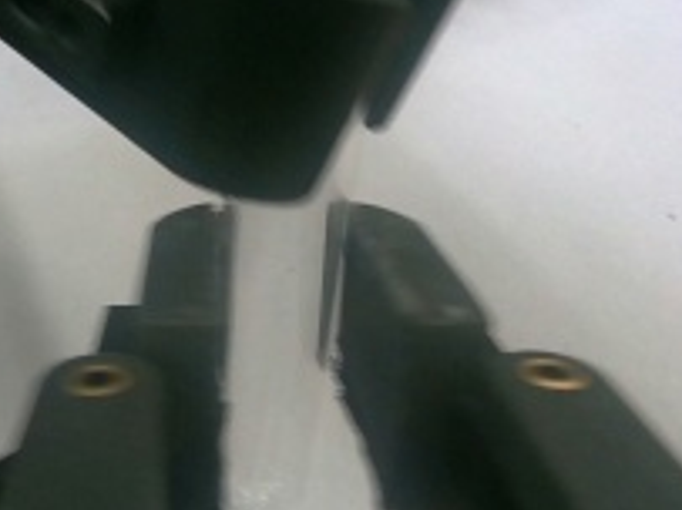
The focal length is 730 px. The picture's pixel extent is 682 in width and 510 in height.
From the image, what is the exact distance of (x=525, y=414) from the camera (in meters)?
0.069

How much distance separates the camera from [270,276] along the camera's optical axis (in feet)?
0.277

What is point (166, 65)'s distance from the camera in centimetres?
6.3

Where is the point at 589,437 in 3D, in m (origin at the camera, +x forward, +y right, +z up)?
(0.067, 0.021, -0.016)

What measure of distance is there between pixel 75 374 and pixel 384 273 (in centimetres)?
3.6

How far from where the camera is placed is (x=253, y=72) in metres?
0.060

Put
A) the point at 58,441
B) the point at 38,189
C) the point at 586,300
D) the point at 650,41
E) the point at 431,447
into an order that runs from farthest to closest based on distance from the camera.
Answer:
1. the point at 650,41
2. the point at 38,189
3. the point at 586,300
4. the point at 431,447
5. the point at 58,441

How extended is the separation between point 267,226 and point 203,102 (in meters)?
0.021

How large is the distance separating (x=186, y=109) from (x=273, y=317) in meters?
0.031

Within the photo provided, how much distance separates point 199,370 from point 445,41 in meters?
0.250

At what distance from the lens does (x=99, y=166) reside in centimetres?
25.0

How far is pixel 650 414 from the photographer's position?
18.9cm

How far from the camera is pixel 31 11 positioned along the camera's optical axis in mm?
66

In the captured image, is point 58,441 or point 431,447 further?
point 431,447

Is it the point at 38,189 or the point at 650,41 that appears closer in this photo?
the point at 38,189

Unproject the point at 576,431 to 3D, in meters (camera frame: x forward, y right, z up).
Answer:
(0.067, 0.020, -0.016)

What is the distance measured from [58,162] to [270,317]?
19.1cm

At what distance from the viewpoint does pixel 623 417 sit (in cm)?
7.0

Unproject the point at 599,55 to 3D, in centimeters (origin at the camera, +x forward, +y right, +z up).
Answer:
(29.4, 9.5, 7.5)

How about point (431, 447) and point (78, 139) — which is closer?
point (431, 447)

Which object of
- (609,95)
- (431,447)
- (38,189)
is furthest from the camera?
(609,95)

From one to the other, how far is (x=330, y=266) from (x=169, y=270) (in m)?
0.019

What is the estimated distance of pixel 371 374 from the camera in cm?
8.4
